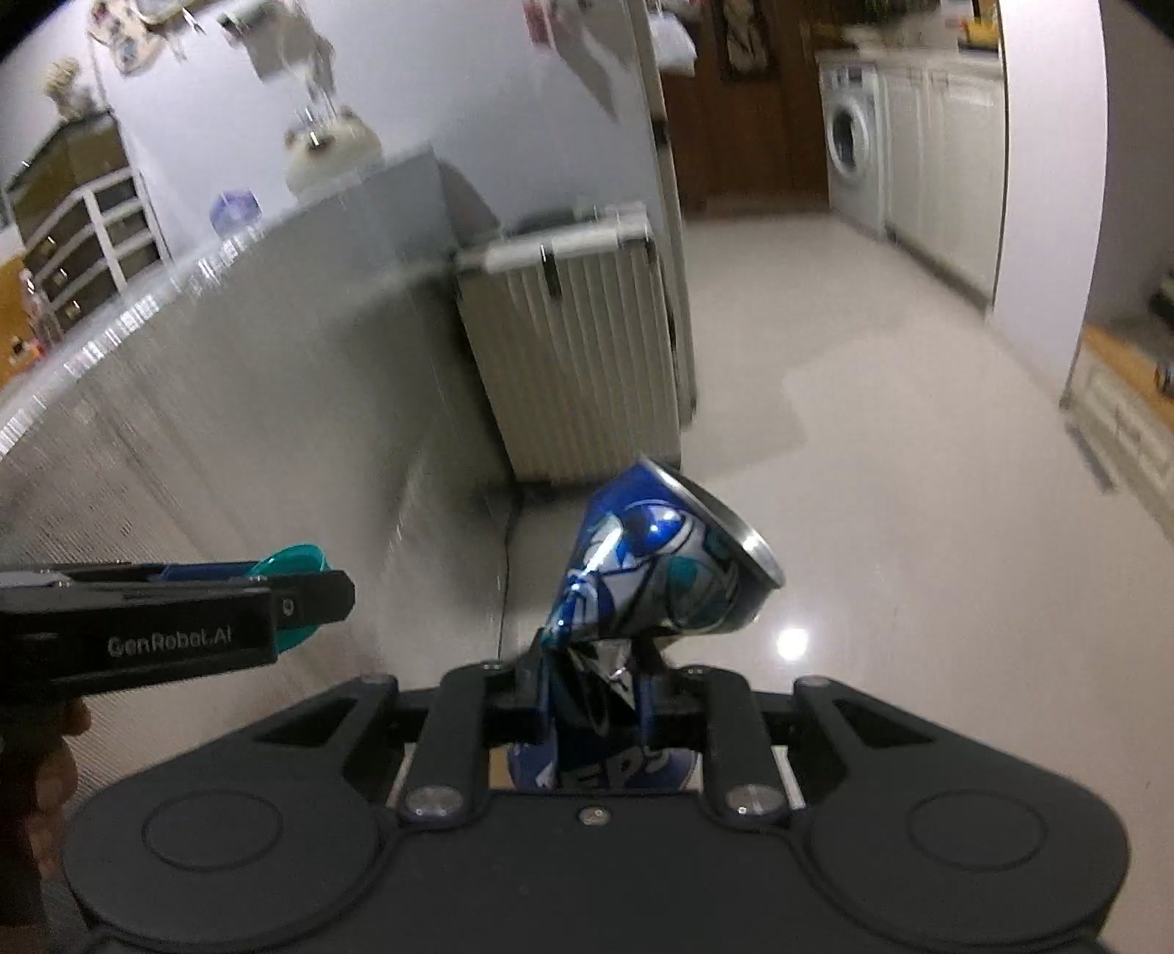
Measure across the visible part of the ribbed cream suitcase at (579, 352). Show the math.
Physical size ≈ 34.0 cm
Edges: (481, 375), (669, 332)
Size in pixels = sqrt((669 - 481)^2 + (375 - 332)^2) = 193 px
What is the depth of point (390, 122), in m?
0.79
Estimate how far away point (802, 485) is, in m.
1.07
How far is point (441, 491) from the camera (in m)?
0.77
